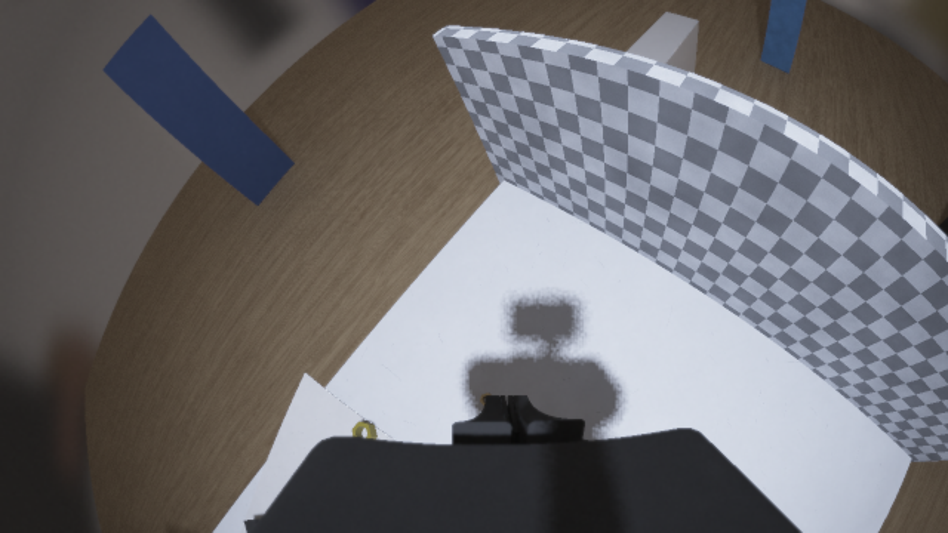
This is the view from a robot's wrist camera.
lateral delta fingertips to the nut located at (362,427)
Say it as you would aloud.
fifteen centimetres left
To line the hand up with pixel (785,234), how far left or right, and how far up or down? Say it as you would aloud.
twenty centimetres right; eight centimetres up
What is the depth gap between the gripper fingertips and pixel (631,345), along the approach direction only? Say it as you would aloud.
eighteen centimetres
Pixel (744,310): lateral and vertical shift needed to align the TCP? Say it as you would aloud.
twenty-five centimetres right; zero centimetres up
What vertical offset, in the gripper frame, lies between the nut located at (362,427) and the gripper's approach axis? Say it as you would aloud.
fifteen centimetres down
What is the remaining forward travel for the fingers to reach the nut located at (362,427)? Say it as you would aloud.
twenty-one centimetres
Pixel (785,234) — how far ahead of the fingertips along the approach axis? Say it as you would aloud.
five centimetres
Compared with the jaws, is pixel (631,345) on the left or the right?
right
